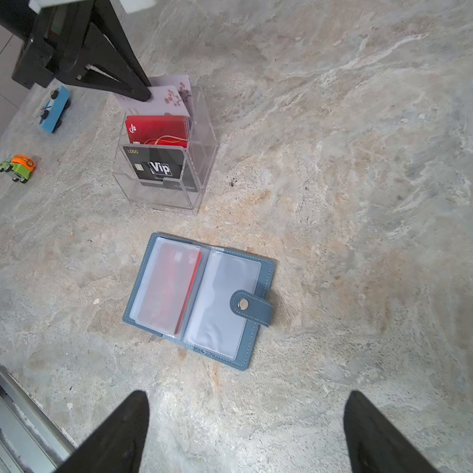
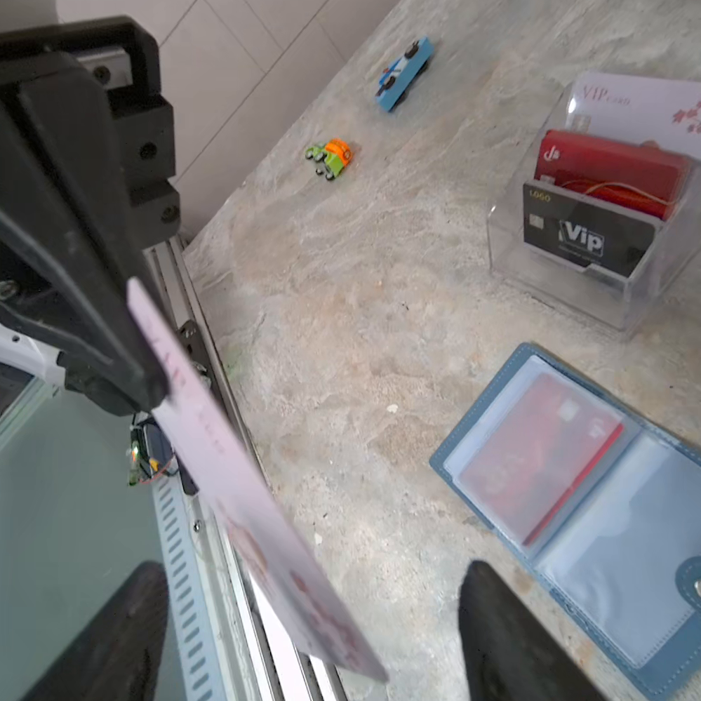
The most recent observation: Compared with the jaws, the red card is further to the right in the image.
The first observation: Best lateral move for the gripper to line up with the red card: left.
